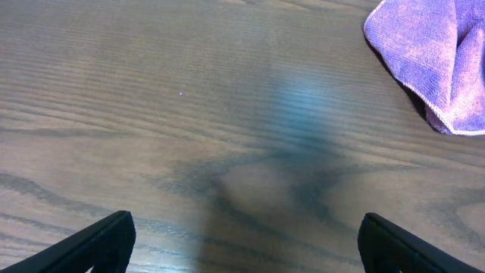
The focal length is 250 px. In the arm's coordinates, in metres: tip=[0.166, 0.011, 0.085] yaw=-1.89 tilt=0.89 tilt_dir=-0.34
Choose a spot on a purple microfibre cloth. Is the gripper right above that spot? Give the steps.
Purple microfibre cloth: at (425, 33)
Where the gripper would land: (239, 237)
Gap right in the picture ~ 0.181 m
Gap up in the picture ~ 0.187 m
Picture right, in the arm's axes = (cos(yaw), sin(yaw)) = (cos(-1.89), sin(-1.89)) = (-0.314, -0.949)
Picture up, in the arm's axes = (-sin(yaw), cos(yaw)) = (0.949, -0.314)
Move = gap right * picture right + gap up * picture up = 0.181 * (-0.314, -0.949) + 0.187 * (0.949, -0.314) = (0.121, -0.230) m
New position = tip + move = (0.166, 0.011) + (0.121, -0.230) = (0.287, -0.219) m
Length of the move = sqrt(0.121**2 + (-0.230)**2) = 0.260 m
Lined up (within 0.02 m)? 0.260 >= 0.02, so no
